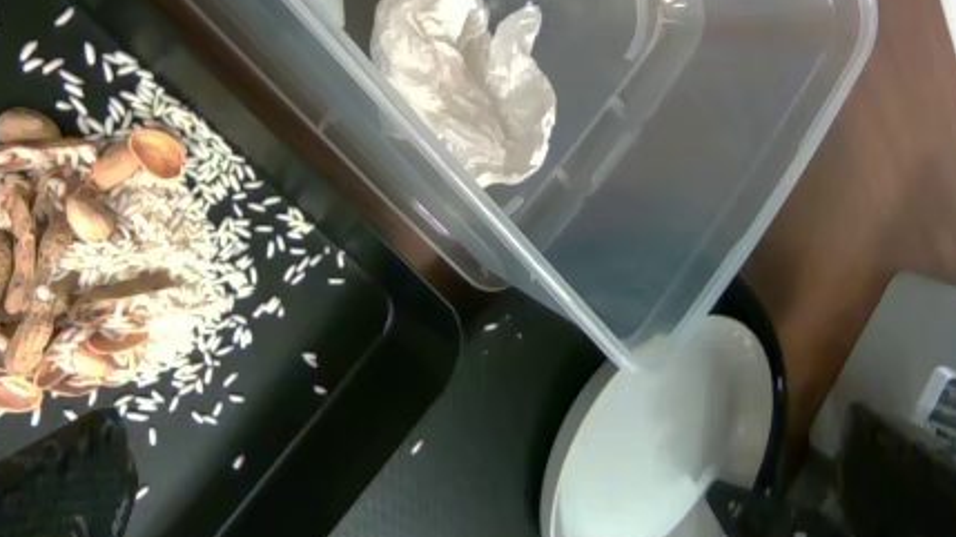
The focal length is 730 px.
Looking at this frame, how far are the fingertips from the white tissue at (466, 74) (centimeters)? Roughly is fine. 17 cm.
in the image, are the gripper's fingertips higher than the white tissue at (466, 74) No.
